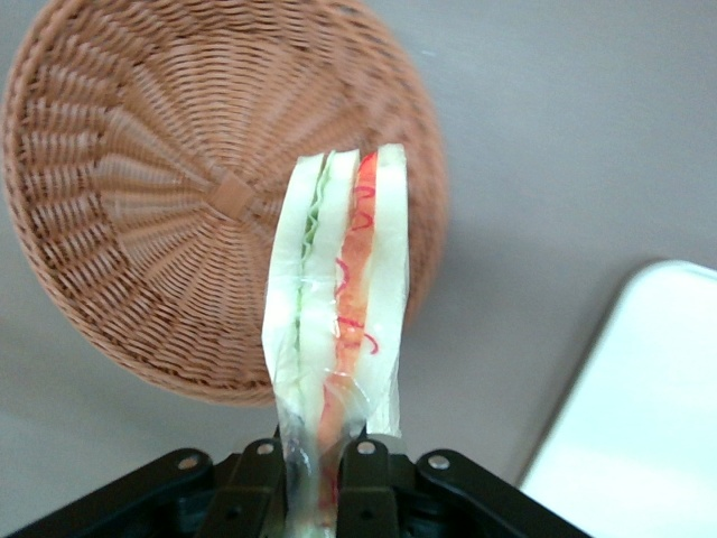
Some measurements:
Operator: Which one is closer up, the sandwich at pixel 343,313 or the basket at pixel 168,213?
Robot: The sandwich is closest.
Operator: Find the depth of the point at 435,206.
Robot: It's about 0.258m away.
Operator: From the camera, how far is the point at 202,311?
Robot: Depth: 0.345m.
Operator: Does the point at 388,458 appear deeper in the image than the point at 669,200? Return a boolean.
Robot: False
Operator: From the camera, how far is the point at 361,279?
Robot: I'd estimate 0.146m.
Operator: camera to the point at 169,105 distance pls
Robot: 0.303m from the camera.
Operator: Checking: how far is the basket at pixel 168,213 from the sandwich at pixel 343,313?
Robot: Straight line: 0.240m.
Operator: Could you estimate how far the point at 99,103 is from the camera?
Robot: Looks like 0.301m.
